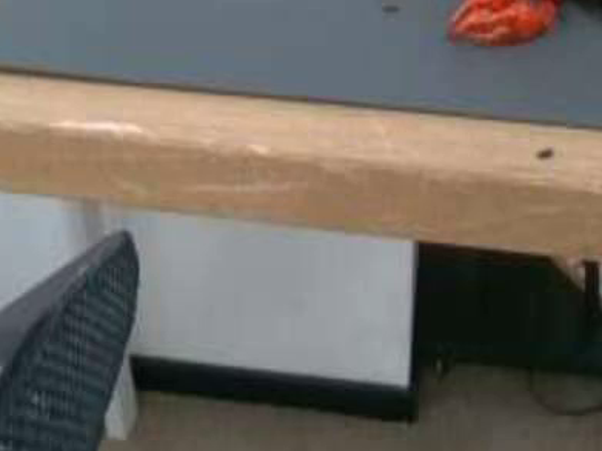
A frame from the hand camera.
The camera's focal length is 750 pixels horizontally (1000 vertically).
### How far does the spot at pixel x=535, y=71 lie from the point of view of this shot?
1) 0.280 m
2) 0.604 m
1

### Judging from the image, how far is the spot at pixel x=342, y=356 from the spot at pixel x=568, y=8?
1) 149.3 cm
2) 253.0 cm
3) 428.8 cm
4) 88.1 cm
4

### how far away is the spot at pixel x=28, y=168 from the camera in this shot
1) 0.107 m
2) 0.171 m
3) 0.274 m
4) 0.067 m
3

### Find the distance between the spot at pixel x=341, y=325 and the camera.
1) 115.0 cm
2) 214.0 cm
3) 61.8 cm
1

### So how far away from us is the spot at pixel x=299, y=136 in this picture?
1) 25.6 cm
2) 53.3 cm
1

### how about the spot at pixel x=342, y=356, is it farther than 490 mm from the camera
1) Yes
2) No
1

